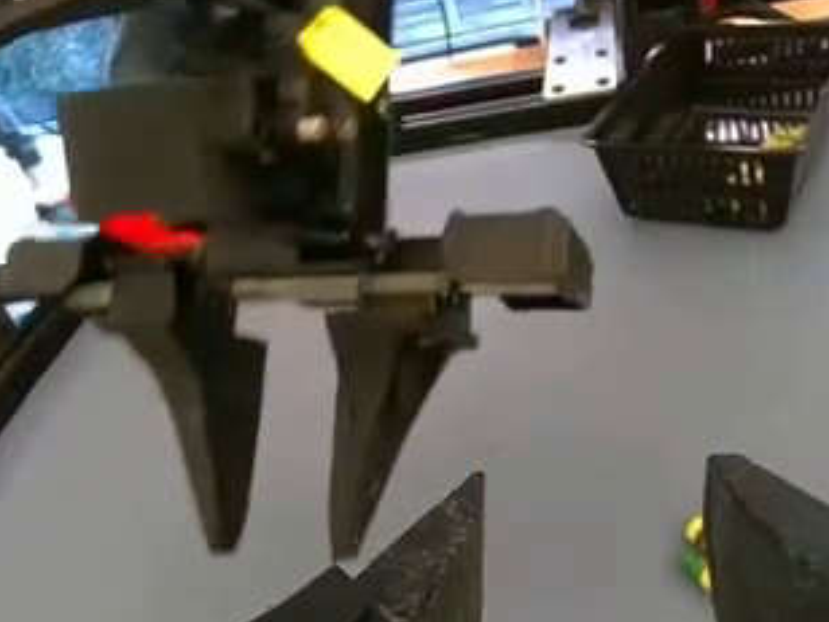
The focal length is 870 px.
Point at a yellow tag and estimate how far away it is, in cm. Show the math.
Pixel: (340, 44)
Opposite edges: (311, 23), (385, 82)
Size in the image = √((385 − 311)² + (82 − 23)²) = 95 px
Physical size ≈ 2.5 cm
Distance from the camera = focal length × physical size ÷ size in the image = 870 × 2.5 ÷ 95 = 22.9 cm
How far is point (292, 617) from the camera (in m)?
0.067
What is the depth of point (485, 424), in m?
0.370
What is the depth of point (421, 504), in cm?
34.0
